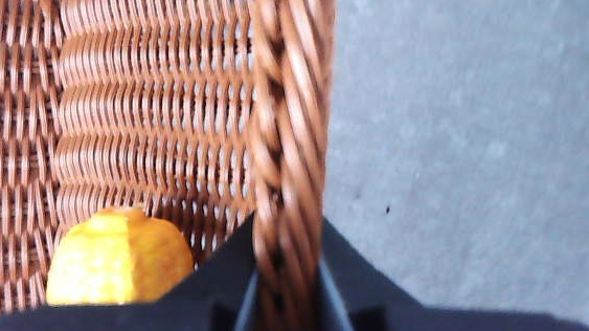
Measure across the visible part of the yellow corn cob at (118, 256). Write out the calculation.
Actual span ≈ 4.4 cm
Endpoints: (52, 256), (191, 256)
Span in the image = 191 − 52 = 139 px
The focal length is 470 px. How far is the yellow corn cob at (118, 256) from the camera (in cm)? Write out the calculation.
Depth = focal length × actual span ÷ span in the image = 470 × 4.4 ÷ 139 = 14.9 cm
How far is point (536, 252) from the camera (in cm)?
30.2
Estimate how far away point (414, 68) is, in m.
0.363
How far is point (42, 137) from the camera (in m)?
0.228
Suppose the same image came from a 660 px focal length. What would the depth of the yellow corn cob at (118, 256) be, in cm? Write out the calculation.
Depth = focal length × actual span ÷ span in the image = 660 × 4.4 ÷ 139 = 20.9 cm
